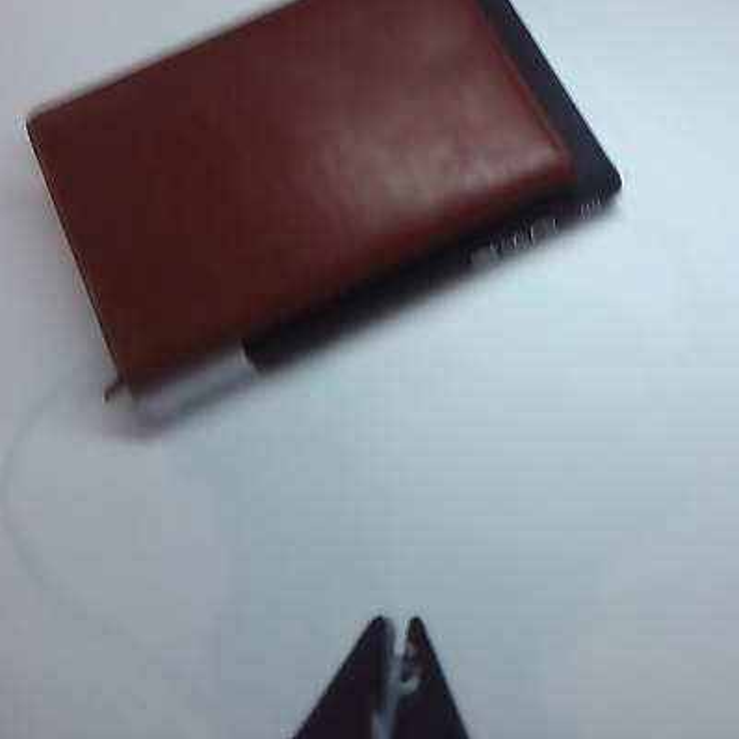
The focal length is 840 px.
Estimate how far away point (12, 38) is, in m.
0.480
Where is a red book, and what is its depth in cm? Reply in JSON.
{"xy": [301, 155], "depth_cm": 39.2}
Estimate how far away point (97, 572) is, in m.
0.384
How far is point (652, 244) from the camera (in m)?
0.414
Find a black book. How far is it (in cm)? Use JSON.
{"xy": [543, 71], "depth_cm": 42.1}
